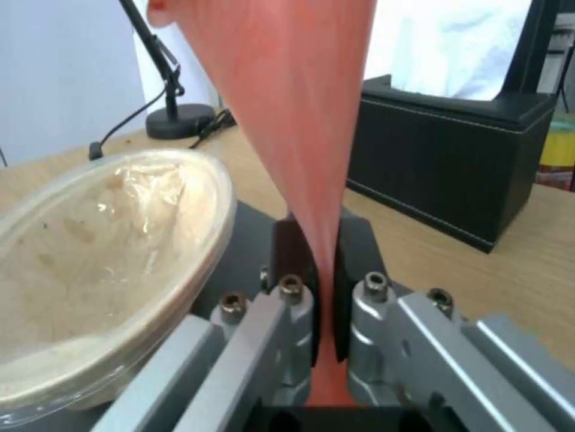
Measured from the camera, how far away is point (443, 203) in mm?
297

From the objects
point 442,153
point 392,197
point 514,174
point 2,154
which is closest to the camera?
point 514,174

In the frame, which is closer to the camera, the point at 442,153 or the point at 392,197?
the point at 442,153

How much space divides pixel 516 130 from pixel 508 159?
1.9 centimetres

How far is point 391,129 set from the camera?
0.317 m

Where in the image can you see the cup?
(287, 101)

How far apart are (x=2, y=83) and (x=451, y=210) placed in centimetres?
105.5

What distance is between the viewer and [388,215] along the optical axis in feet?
1.110

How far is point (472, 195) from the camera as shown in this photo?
0.897 ft

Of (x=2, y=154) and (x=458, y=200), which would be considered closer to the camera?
(x=458, y=200)

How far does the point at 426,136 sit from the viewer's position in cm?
29.0

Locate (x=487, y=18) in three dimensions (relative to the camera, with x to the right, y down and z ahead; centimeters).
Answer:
(19.6, -14.6, 28.4)

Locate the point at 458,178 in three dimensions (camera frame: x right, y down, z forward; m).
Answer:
(0.163, -0.027, 0.278)

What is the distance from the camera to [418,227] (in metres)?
0.317

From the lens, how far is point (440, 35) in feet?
1.019

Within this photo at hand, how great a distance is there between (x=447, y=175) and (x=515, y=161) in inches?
2.14

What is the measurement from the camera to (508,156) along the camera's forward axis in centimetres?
24.4

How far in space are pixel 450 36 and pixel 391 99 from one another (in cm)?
7.8
